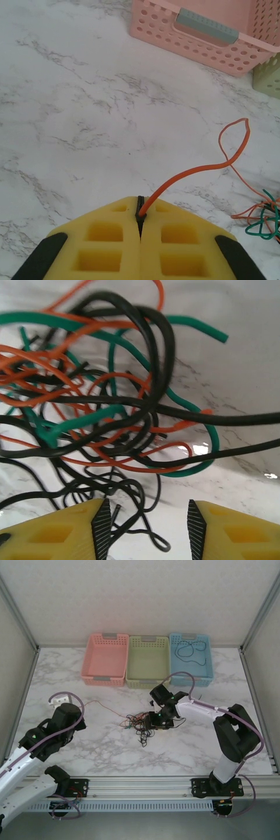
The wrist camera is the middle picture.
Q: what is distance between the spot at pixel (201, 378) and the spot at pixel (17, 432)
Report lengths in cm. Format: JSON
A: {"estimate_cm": 13.0}
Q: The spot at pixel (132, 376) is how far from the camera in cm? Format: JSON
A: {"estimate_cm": 10.4}
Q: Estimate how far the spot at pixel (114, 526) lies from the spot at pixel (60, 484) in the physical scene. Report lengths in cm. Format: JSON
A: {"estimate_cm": 4.7}
